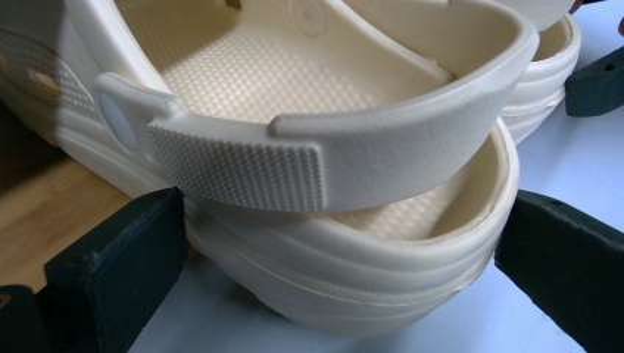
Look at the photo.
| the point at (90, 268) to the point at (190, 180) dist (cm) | 2.3 |
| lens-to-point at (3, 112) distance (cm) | 15.6 |
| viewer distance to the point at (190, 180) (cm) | 6.7 |
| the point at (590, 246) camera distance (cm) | 6.3 |
